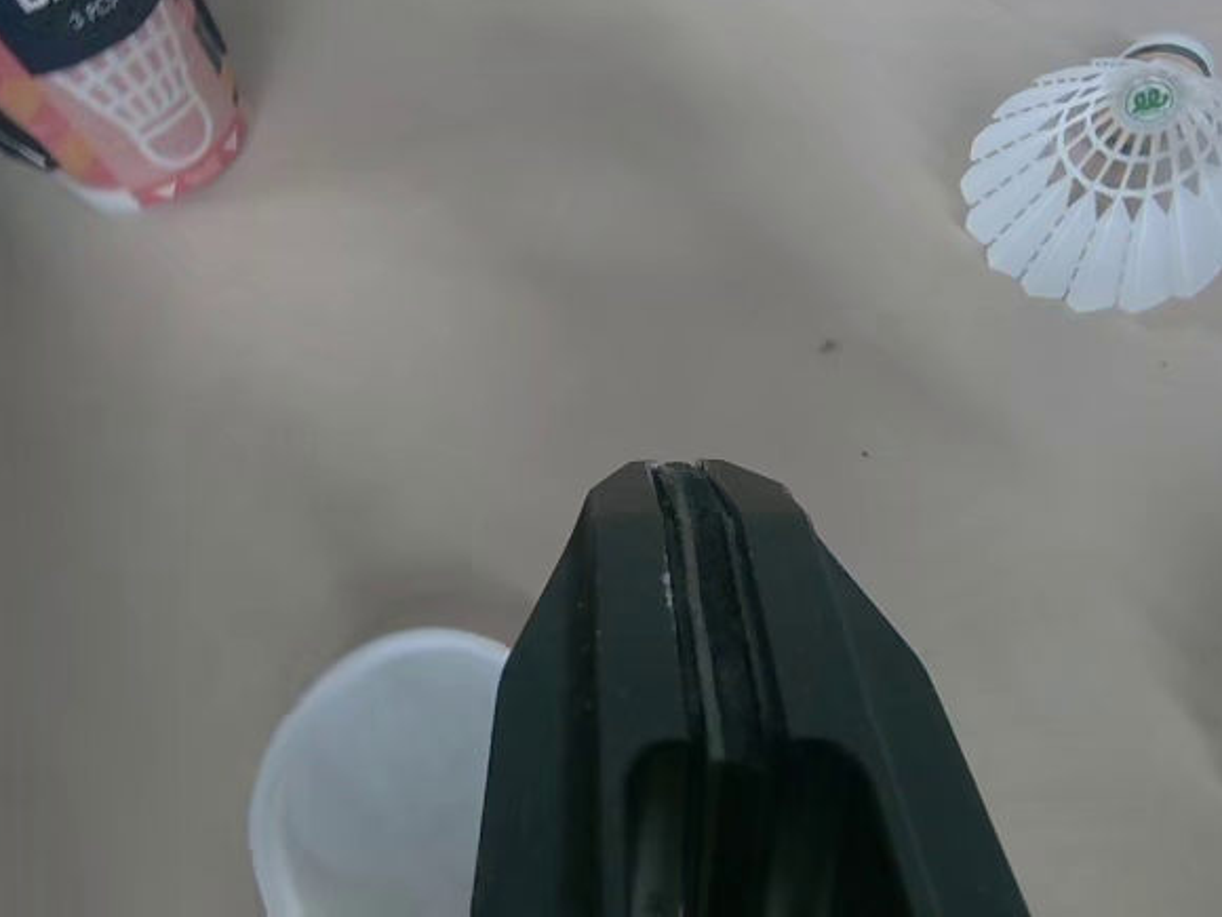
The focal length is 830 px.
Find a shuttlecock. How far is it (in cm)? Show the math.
Position in the image: (1119, 180)
Opposite edges: (1075, 68), (1162, 301)
Apparent size = sqrt((1162 - 1075)^2 + (301 - 68)^2) = 249 px
Actual size: about 5.5 cm
Depth = focal length * actual size / apparent size = 830 * 5.5 / 249 = 18.3 cm
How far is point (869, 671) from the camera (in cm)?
6.3
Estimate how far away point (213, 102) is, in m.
0.219
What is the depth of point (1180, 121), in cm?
16.8
